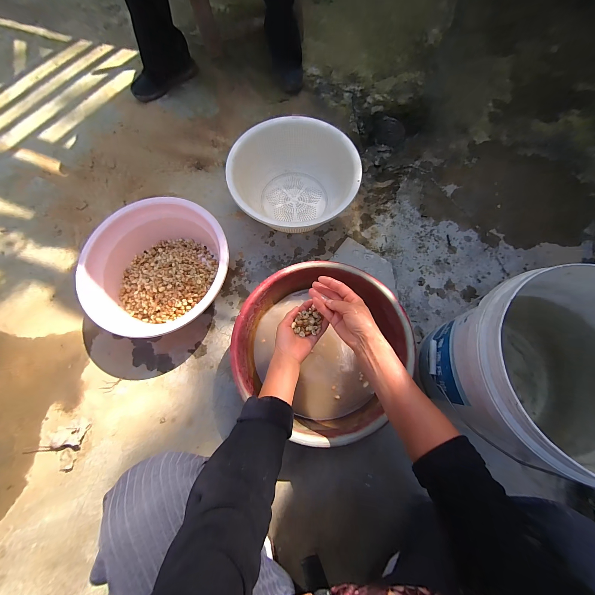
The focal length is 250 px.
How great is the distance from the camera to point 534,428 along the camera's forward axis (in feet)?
1.031

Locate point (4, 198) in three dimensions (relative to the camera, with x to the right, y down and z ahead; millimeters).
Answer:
(-986, -332, 857)

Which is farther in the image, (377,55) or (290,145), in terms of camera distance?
(377,55)

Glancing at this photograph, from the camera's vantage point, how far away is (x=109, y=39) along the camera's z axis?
112.9cm

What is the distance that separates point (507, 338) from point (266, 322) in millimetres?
567

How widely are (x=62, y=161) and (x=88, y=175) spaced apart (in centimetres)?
13.2

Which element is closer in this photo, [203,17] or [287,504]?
[287,504]

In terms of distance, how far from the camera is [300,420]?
0.562m

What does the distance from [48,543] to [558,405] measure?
113.9cm

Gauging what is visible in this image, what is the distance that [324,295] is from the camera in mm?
494

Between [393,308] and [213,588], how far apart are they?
0.512 meters

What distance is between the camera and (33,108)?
0.996m

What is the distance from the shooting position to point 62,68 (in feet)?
3.370

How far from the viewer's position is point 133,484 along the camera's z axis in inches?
11.14

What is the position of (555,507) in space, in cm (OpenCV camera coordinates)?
(29.1, 23.7, 28.7)

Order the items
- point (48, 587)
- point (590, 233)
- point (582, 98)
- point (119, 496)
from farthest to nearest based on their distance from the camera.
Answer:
point (582, 98), point (590, 233), point (48, 587), point (119, 496)

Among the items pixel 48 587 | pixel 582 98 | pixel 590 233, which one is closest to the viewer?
pixel 48 587

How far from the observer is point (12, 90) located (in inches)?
40.12

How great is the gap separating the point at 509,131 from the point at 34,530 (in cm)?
183.1

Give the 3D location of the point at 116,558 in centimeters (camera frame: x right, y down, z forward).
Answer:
(-18.1, 26.2, 25.5)

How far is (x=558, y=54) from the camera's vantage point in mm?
1120

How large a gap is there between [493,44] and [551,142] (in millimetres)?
495

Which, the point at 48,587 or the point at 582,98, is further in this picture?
the point at 582,98
